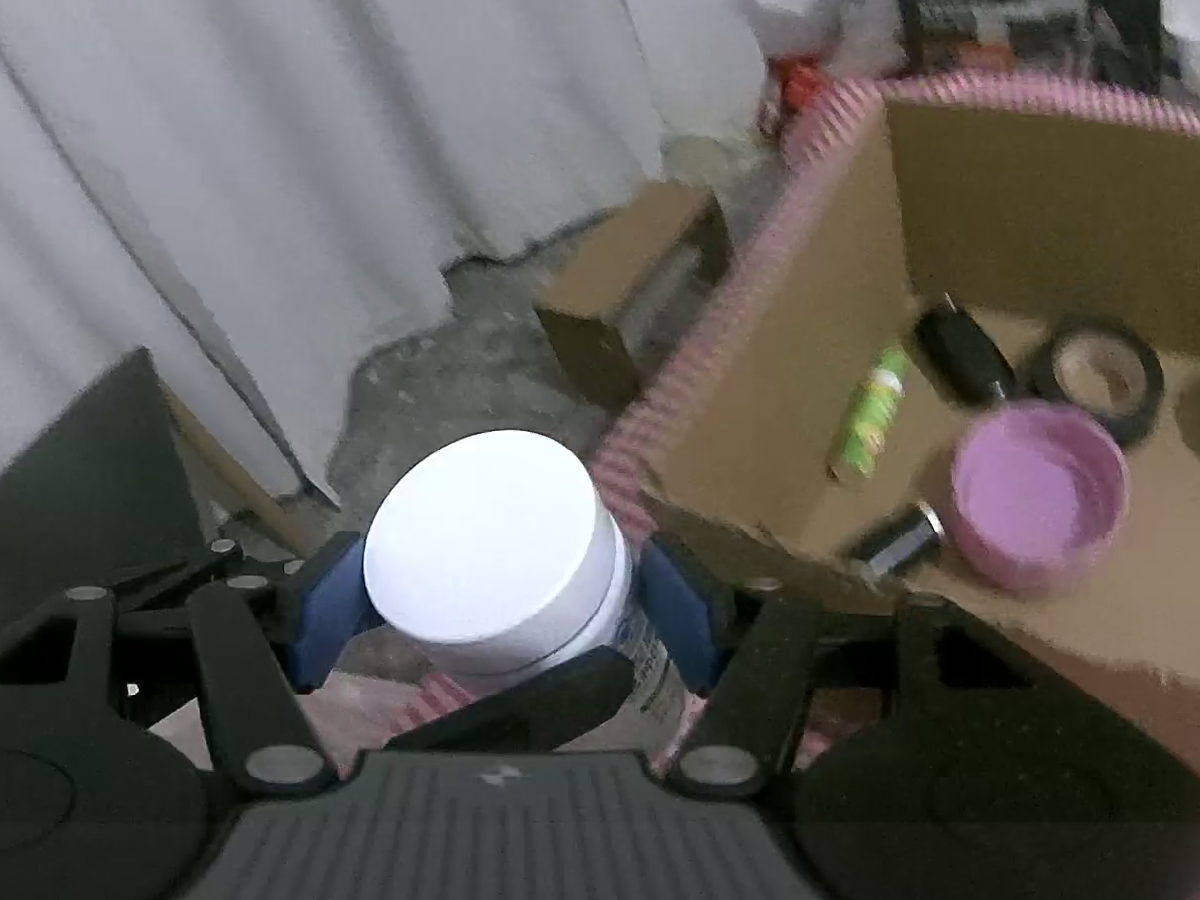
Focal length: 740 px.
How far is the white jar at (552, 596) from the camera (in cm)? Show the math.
Real size ~ 3.7 cm
Endpoints: (435, 665), (628, 553)
Size in the image = sqrt((628 - 435)**2 + (665 - 553)**2) = 223 px
Depth = focal length * real size / size in the image = 740 * 3.7 / 223 = 12.3 cm
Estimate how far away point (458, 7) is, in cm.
114.4
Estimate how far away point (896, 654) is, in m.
0.072
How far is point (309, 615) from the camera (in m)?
0.098
